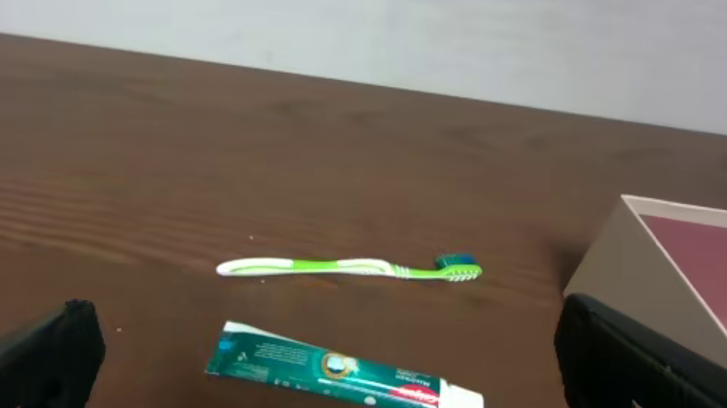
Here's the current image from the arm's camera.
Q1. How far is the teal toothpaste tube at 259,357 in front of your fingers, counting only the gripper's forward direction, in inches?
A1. 4.5 inches.

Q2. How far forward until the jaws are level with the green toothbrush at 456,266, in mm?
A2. 207 millimeters.

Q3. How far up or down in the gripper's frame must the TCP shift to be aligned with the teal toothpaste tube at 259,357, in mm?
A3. 142 millimeters down.

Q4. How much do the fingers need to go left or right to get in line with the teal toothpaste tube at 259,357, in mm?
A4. 31 millimeters to the left.

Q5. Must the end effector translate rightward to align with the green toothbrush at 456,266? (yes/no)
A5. Yes.

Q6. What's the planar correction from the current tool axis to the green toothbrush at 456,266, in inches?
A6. 4.0 inches to the right, 6.2 inches down.

